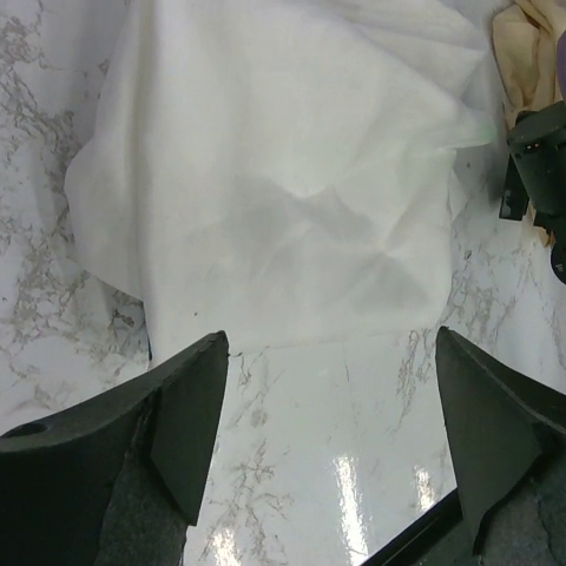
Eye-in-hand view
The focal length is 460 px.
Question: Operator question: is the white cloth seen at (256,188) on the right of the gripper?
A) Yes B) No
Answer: B) No

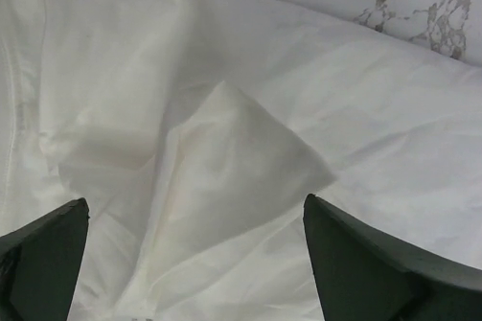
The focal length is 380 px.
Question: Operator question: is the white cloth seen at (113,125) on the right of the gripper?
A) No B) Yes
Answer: A) No

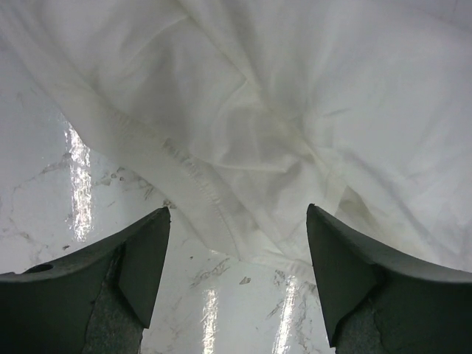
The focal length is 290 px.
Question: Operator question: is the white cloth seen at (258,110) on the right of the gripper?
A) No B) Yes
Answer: B) Yes

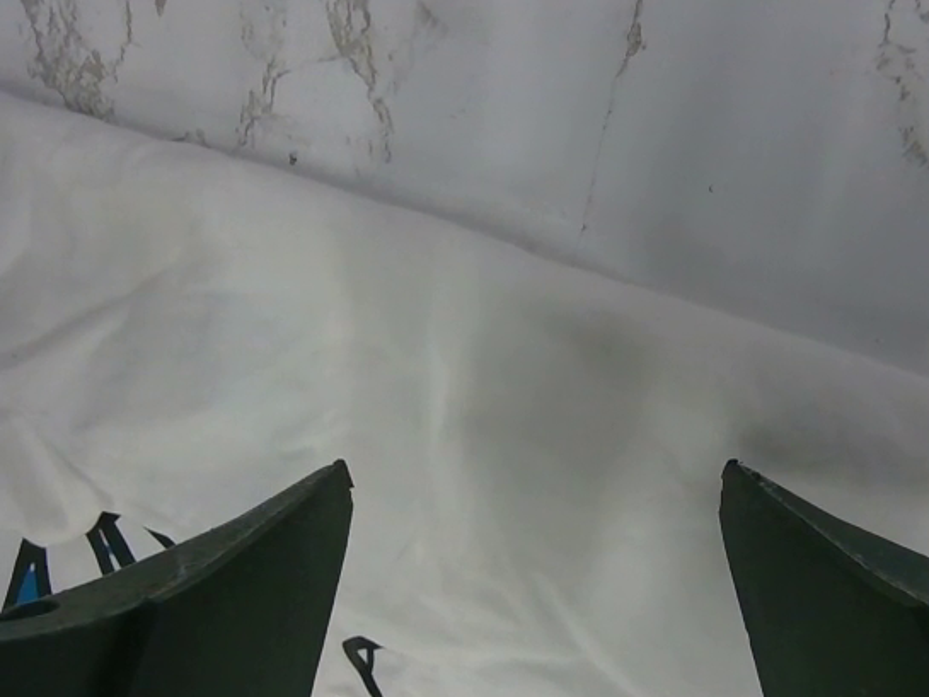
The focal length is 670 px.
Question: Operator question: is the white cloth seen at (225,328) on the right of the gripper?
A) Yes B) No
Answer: B) No

